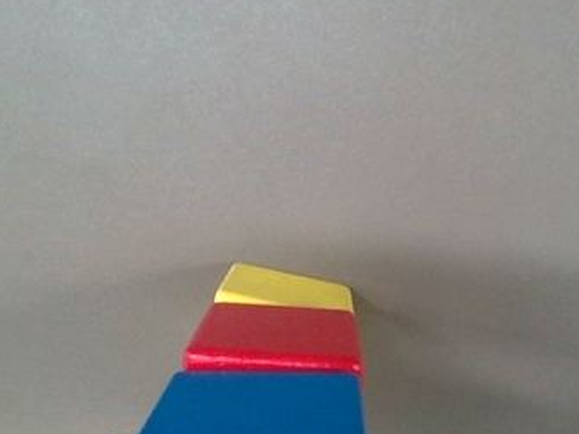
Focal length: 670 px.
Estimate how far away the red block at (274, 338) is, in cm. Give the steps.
Real span ≈ 4.7 cm
Opposite edges: (193, 335), (357, 343)
Span in pixels = sqrt((357 - 193)^2 + (343 - 335)^2) = 164 px
Depth = focal length * real span / span in pixels = 670 * 4.7 / 164 = 19.2 cm
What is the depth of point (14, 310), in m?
0.282
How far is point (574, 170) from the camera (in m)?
0.264
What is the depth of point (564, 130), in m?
0.261
